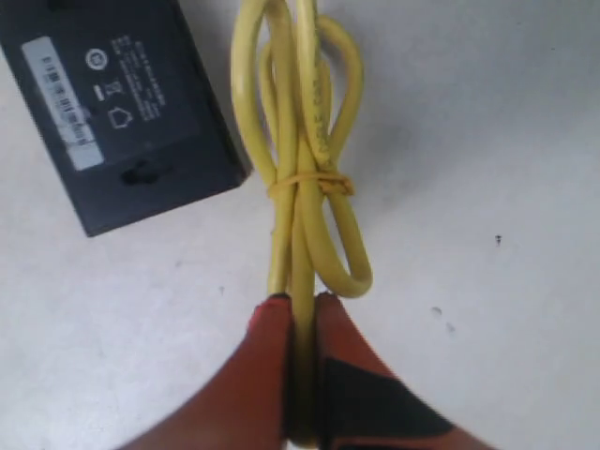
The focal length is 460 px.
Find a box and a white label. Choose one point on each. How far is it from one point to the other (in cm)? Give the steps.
Box: pixel (141, 122), depth ≈ 14.1 cm
White label: pixel (62, 103), depth ≈ 14.0 cm
Difference in the image plane ≈ 2.4 cm
Depth difference = 14.1 - 14.0 = 0.1 cm
Total distance = sqrt(difference in the image plane^2 + depth difference^2) = sqrt(2.4^2 + 0.1^2) = 2.4 cm
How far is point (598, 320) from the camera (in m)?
0.18
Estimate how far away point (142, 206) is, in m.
0.15
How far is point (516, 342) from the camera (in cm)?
18.0
